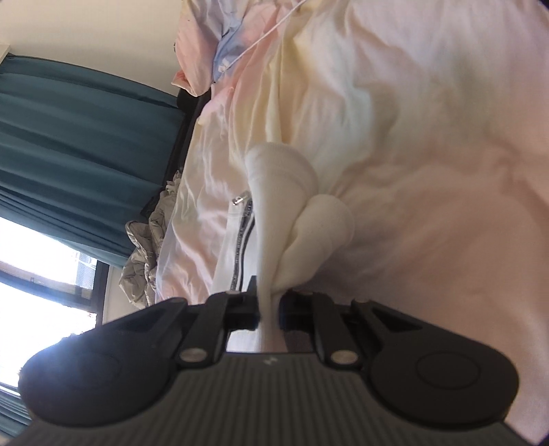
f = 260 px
### need distance point x=437, y=151 to the pillow at x=205, y=44
[1] 40 cm
[2] 138 cm
[3] 74 cm
[3] 74 cm

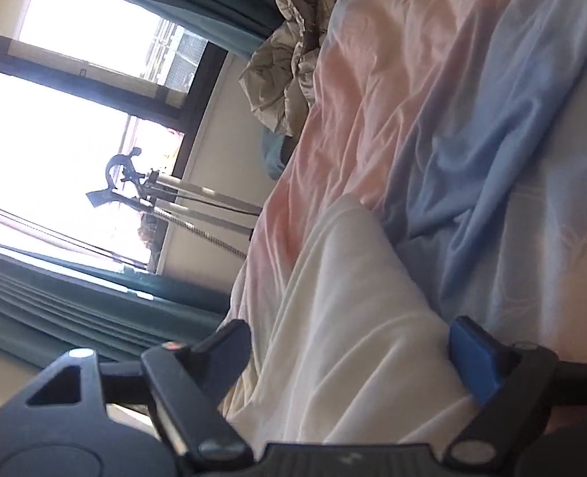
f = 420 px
### need distance point x=192, y=16 to point x=176, y=276
[1] 55 cm
[2] 112 cm
[2] 112 cm

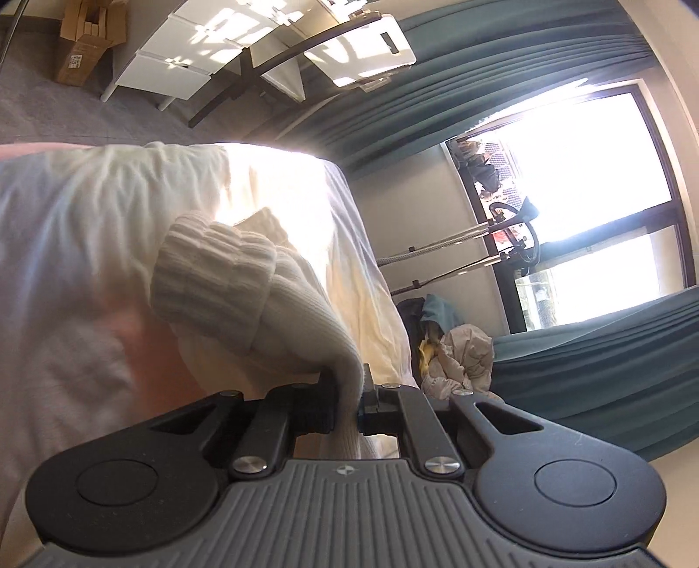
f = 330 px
### need distance point x=324, y=196 to the bed at x=66, y=262
[1] 78 cm
[2] 44 cm
[3] 25 cm
[2] 44 cm

